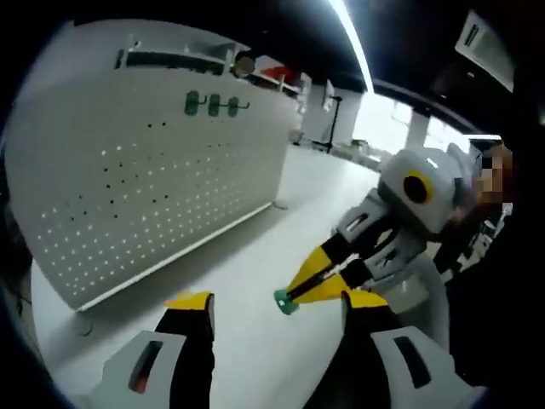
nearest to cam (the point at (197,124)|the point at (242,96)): The point at (197,124)
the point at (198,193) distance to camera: 35.3 centimetres
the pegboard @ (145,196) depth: 24.6 centimetres
